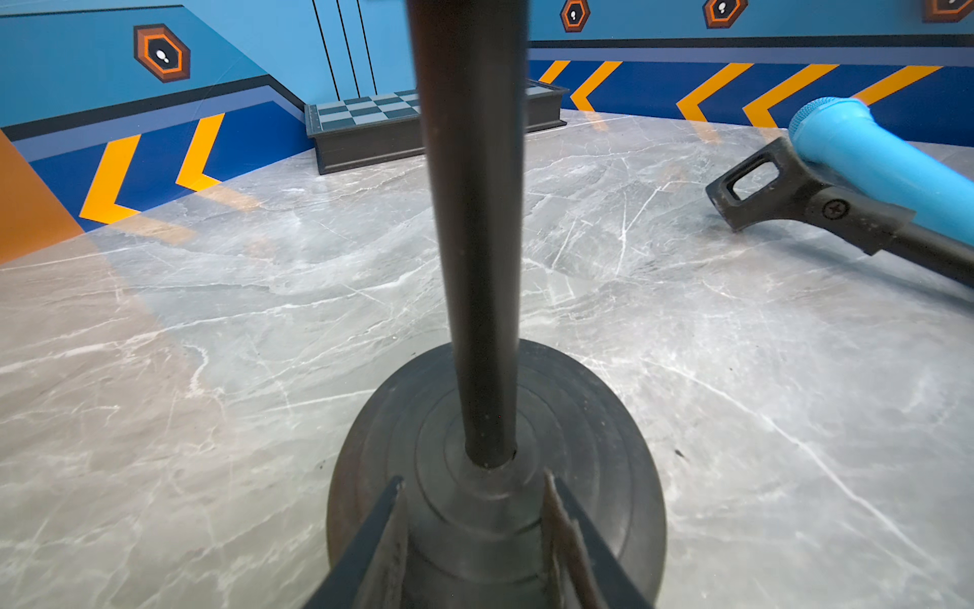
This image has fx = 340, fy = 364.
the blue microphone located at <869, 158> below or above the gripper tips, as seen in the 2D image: Above.
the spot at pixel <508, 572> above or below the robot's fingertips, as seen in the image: Below.
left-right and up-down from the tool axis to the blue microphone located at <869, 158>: 11.5 inches to the right, 2.4 inches up.
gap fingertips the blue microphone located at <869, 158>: 14.3 inches.
